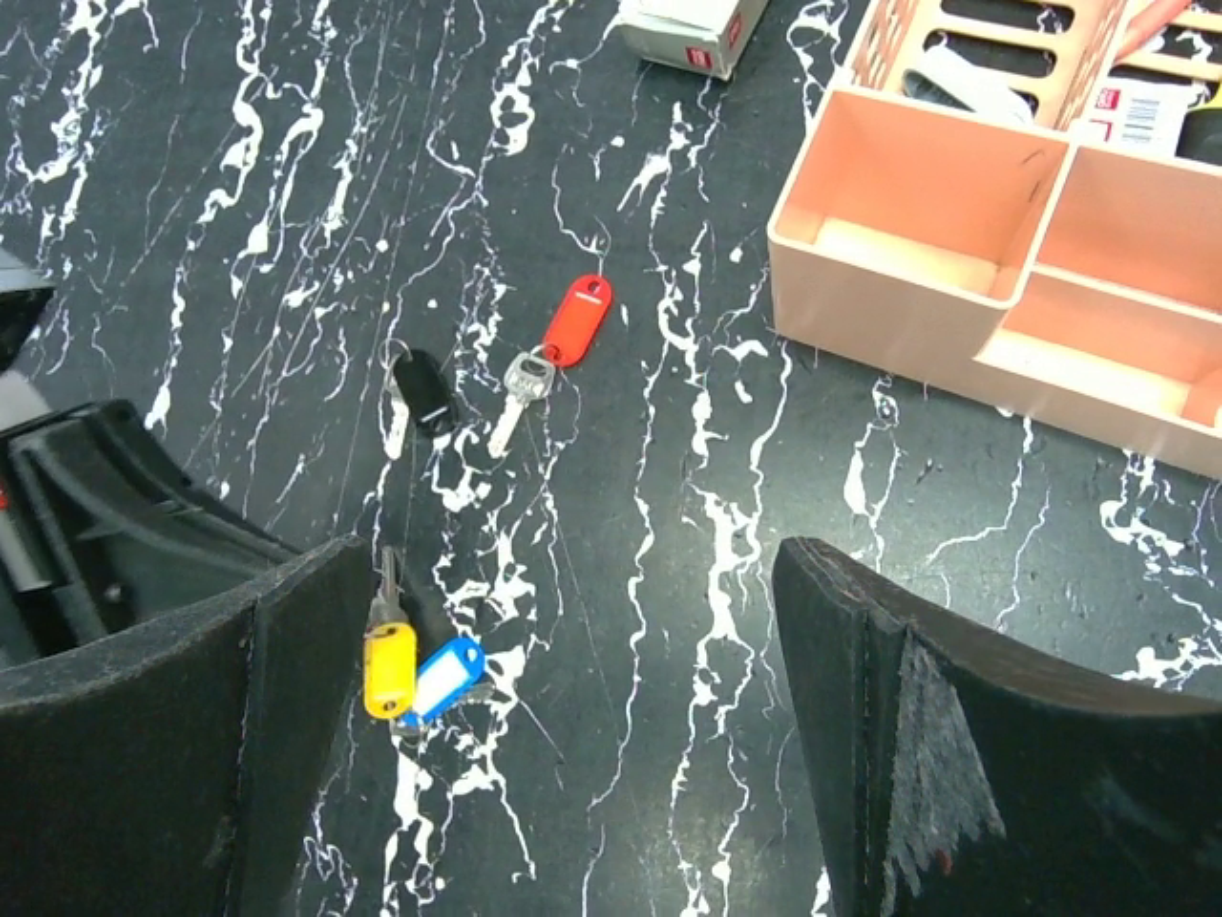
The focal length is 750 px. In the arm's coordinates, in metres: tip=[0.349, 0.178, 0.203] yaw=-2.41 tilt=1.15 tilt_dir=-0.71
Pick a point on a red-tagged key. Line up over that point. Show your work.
Red-tagged key: pixel (587, 300)
Spot straight below the gripper: (701, 609)
Offset right in the image ≈ -0.049 m
Offset up in the image ≈ 0.146 m
Image right, in the arm's axes = (cos(yaw), sin(yaw)) = (cos(-2.41), sin(-2.41)) = (-0.744, -0.668)
Image up, in the arm's axes = (-sin(yaw), cos(yaw)) = (0.668, -0.744)
Move = offset right * image right + offset up * image up = -0.049 * (-0.744, -0.668) + 0.146 * (0.668, -0.744) = (0.134, -0.076) m
Target = tip + move = (0.349, 0.178) + (0.134, -0.076) = (0.483, 0.102) m
Length of the move = sqrt(0.134^2 + (-0.076)^2) = 0.154 m
Lined up before moving (within 0.02 m)? 0.154 >= 0.02, so no
